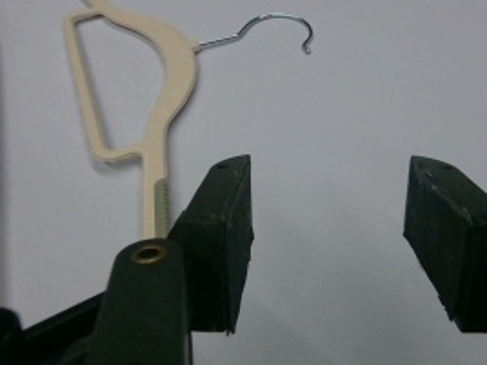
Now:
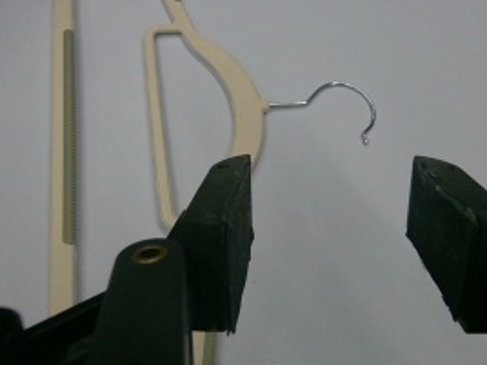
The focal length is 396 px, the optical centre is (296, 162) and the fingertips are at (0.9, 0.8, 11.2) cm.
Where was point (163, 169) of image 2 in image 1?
[93, 118]
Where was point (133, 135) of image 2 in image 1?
[58, 99]
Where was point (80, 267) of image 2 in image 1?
[1, 222]
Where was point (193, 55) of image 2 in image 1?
[116, 28]
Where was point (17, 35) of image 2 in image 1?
out of view
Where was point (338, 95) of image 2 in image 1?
[271, 24]
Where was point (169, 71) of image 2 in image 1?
[93, 45]
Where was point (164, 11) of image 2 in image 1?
[82, 3]
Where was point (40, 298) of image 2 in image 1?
out of view
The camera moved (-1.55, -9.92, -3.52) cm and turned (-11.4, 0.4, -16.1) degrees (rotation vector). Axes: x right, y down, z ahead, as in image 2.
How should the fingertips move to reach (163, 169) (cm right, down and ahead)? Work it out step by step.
Match in image 1: (93, 118)
Lens distortion: small
Without the rotation = (93, 118) rotated by (11.4, -0.4, 16.1) degrees = (110, -24)
Disparity in y = -24 − 169 = -193 px
Pixels from centre = -24 − 162 = -186 px
Depth = (focal length × move down − pixels from centre × move ahead) / disparity = (396 × (-9.92) − (-186) × (-3.52)) / (-193) = (-3928.32 − 654.72) / (-193) = -4583.04 / (-193) = 23.7 cm
Right of the camera = (x − centre x) × depth / focal length = (163 − 296) × 23.7 / 396 = -8.0 cm
Down from the camera = (y − centre y) × depth / focal length = (169 − 162) × 23.7 / 396 = 0.4 cm
From the fingertips = (right, down, depth) − fingertips = (-8.0, 0.4, 23.7) − (0.9, 0.8, 11.2) = (-8.9, -0.4, 12.5) cm
Between the fingers? no
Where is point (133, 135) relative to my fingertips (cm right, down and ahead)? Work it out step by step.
Match in image 1: (58, 99)
Lens distortion: small
Without the rotation = (58, 99) rotated by (11.4, -0.4, 16.1) degrees = (77, -56)
Disparity in y = -56 − 135 = -191 px
Pixels from centre = -56 − 162 = -218 px
Depth = (focal length × move down − pixels from centre × move ahead) / disparity = (396 × (-9.92) − (-218) × (-3.52)) / (-191) = (-3928.32 − 767.36) / (-191) = -4695.68 / (-191) = 24.6 cm
Right of the camera = (x − centre x) × depth / focal length = (133 − 296) × 24.6 / 396 = -10.1 cm
Down from the camera = (y − centre y) × depth / focal length = (135 − 162) × 24.6 / 396 = -1.7 cm
From the fingertips = (right, down, depth) − fingertips = (-10.1, -1.7, 24.6) − (0.9, 0.8, 11.2) = (-11.0, -2.5, 13.4) cm
Between the fingers? no
